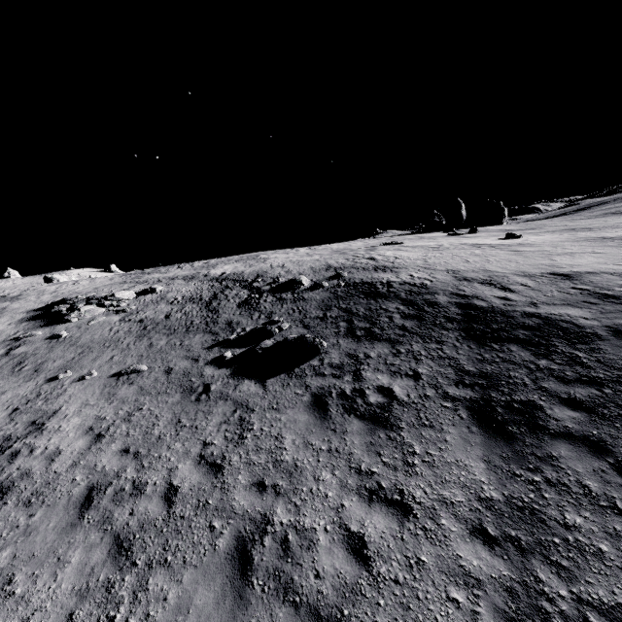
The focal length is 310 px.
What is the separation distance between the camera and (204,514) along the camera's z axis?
20.1 ft

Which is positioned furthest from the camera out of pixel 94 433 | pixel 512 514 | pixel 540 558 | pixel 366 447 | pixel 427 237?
pixel 427 237

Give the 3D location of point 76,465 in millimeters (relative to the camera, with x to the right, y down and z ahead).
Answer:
(-5996, 3935, 7945)

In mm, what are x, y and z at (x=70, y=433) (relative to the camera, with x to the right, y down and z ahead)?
(-7052, 3604, 9117)

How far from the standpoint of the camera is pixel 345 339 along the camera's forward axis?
12.1m

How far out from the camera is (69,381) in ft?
39.2

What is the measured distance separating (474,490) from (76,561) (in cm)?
735

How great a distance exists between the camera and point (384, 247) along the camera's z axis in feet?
112

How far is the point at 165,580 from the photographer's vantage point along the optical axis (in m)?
5.11

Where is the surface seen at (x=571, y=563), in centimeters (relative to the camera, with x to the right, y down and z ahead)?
(364, 352, 434)

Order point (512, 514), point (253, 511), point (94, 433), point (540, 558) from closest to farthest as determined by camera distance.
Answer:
point (540, 558) < point (512, 514) < point (253, 511) < point (94, 433)

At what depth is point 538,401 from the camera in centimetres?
734

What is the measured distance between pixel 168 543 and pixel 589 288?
16.7m

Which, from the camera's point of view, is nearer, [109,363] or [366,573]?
[366,573]

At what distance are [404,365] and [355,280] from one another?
978 centimetres

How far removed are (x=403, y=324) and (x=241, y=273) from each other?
53.4ft

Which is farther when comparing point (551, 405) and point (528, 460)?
point (551, 405)

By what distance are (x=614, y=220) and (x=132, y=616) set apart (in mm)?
65081

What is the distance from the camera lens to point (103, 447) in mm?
8438

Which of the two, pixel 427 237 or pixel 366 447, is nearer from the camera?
pixel 366 447

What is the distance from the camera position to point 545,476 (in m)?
5.62

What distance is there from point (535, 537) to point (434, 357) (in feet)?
18.5

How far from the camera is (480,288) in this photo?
14773mm
